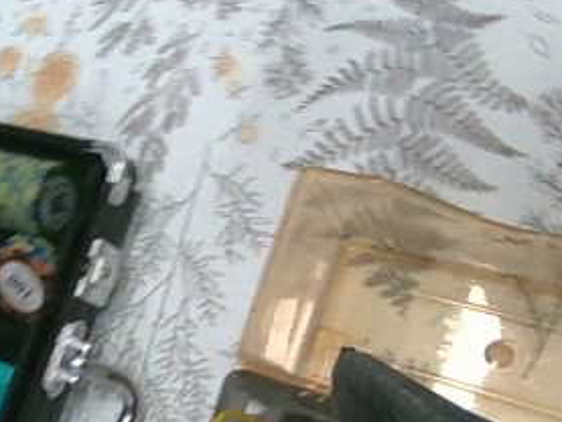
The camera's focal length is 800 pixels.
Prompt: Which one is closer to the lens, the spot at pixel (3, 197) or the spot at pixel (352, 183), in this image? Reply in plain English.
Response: In the comparison between the spot at pixel (3, 197) and the spot at pixel (352, 183), the closer to the camera is the spot at pixel (352, 183).

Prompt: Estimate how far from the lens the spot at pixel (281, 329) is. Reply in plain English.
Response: The spot at pixel (281, 329) has a depth from the camera of 0.35 metres.

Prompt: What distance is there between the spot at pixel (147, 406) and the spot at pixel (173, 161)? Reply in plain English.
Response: Between the spot at pixel (147, 406) and the spot at pixel (173, 161), the distance is 0.12 metres.

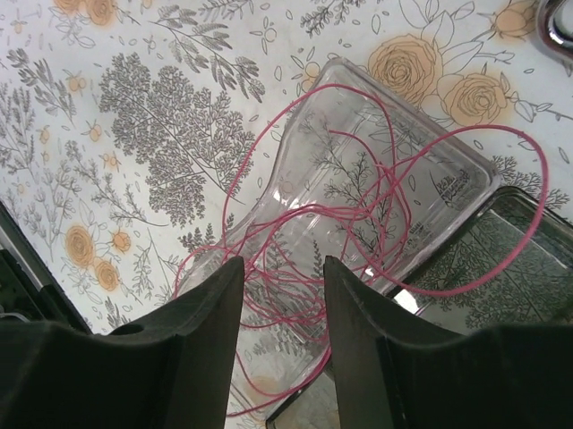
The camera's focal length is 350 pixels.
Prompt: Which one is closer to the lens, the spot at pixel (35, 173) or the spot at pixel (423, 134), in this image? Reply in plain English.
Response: In the comparison between the spot at pixel (35, 173) and the spot at pixel (423, 134), the closer to the camera is the spot at pixel (423, 134).

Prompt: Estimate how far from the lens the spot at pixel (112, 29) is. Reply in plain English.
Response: The spot at pixel (112, 29) has a depth from the camera of 0.27 metres.

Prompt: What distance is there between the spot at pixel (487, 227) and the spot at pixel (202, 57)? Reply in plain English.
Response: Between the spot at pixel (487, 227) and the spot at pixel (202, 57), the distance is 0.21 metres.

